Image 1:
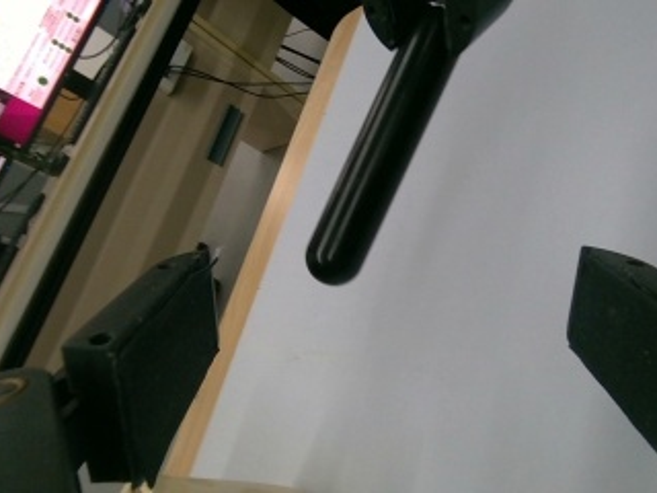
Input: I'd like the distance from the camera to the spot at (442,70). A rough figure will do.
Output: About 13 centimeters.
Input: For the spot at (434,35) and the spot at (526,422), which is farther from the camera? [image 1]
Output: My answer is the spot at (526,422).
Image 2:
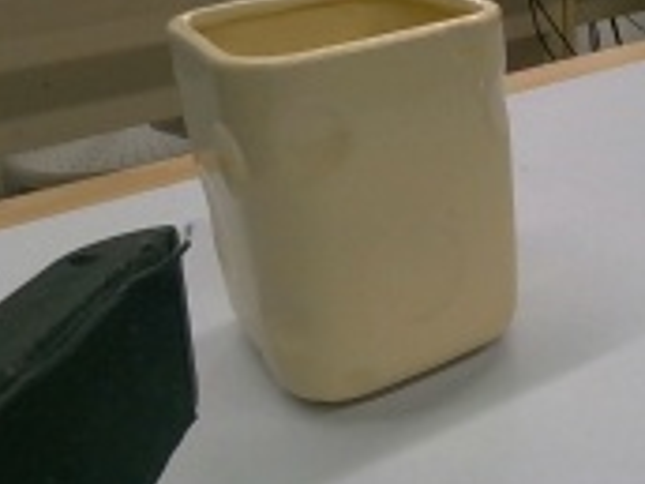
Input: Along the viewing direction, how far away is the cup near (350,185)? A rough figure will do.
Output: Looks like 21 centimeters.
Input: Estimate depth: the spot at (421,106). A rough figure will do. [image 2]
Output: It's 21 centimeters away.
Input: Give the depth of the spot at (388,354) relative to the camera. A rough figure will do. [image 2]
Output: 24 centimeters.
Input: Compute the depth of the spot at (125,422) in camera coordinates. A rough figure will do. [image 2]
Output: It's about 8 centimeters away.
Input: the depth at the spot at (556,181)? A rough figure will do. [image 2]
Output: 37 centimeters, roughly.
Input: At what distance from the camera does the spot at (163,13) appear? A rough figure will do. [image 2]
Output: I'd estimate 146 centimeters.
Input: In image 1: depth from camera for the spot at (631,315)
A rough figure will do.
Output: Around 8 centimeters.
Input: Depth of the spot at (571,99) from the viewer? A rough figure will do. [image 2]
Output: It's roughly 47 centimeters from the lens.
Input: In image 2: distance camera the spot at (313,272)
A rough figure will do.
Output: Depth: 22 centimeters.
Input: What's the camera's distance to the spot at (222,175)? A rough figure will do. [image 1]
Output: Its depth is about 147 centimeters.
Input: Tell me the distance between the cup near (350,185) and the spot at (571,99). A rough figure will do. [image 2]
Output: Straight line: 30 centimeters.
